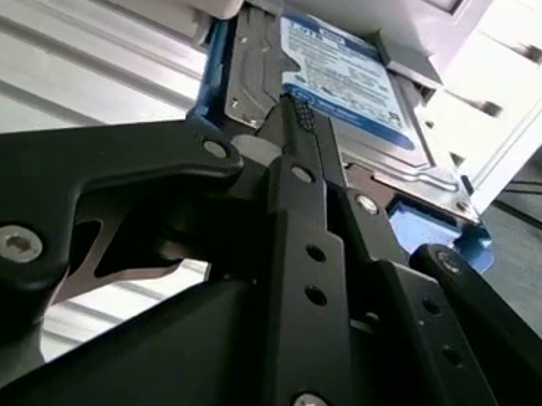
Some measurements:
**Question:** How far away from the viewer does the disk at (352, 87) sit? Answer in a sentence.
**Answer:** The depth is 0.251 m.

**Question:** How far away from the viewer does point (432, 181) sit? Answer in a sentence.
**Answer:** The depth is 0.216 m.

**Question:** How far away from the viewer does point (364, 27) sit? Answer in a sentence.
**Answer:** The depth is 0.316 m.

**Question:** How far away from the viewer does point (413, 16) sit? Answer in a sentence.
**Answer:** The depth is 0.312 m.

